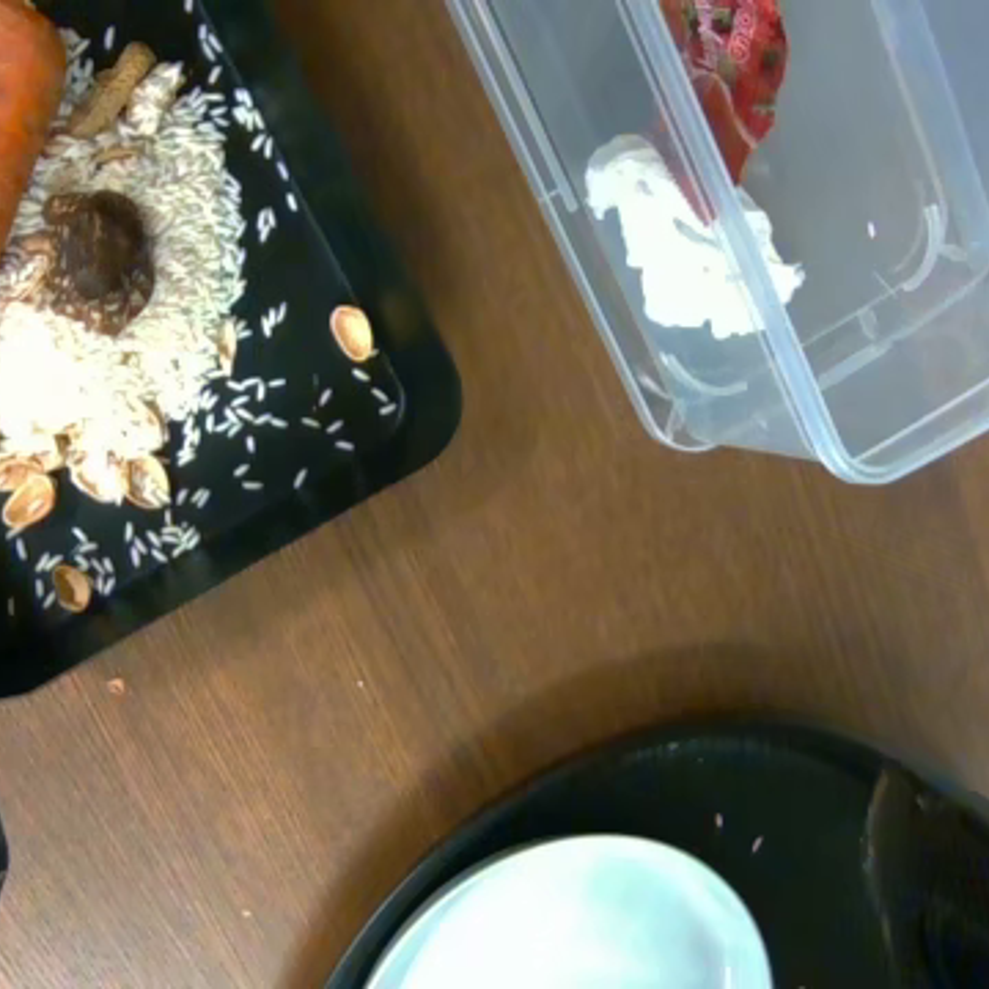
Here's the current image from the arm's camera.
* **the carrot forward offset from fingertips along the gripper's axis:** 21.7 centimeters
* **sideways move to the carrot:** 12.6 centimeters to the left
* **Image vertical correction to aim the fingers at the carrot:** Up
